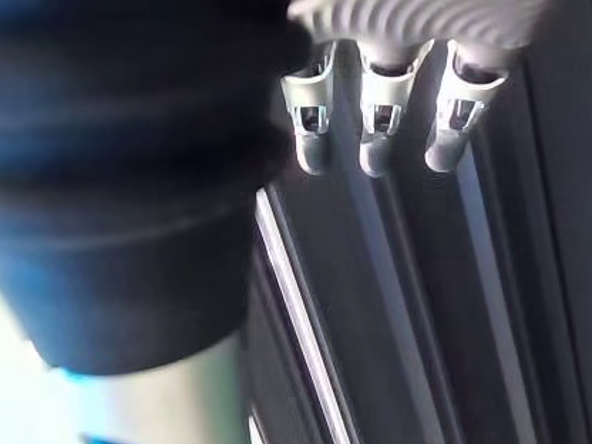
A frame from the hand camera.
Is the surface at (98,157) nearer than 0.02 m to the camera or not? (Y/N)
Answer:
N
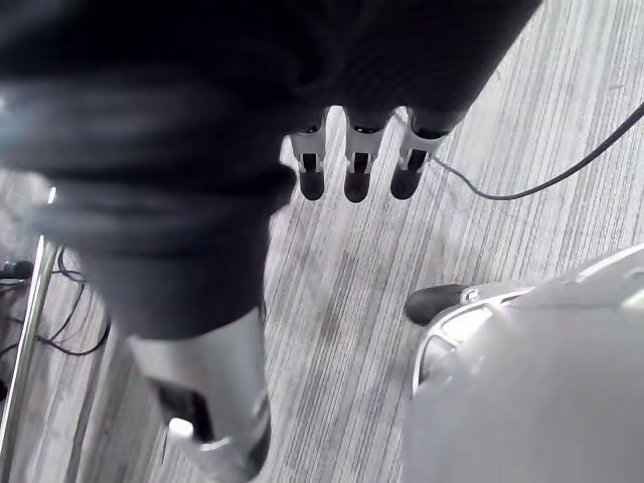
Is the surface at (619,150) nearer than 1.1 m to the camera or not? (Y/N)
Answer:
Y
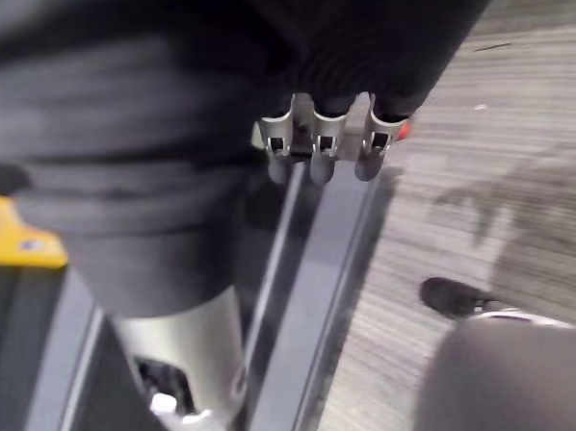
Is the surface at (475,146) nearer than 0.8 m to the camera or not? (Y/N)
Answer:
Y
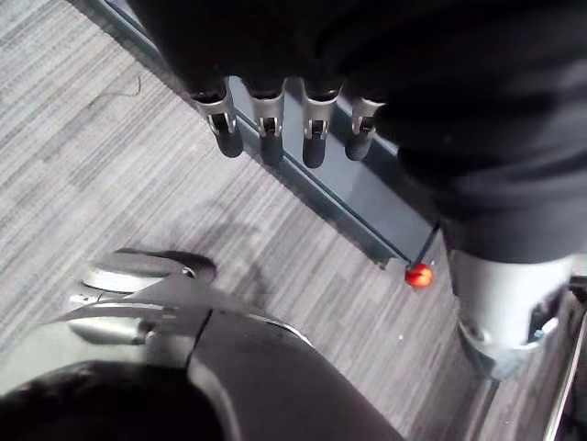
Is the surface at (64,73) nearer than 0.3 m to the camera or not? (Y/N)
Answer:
N
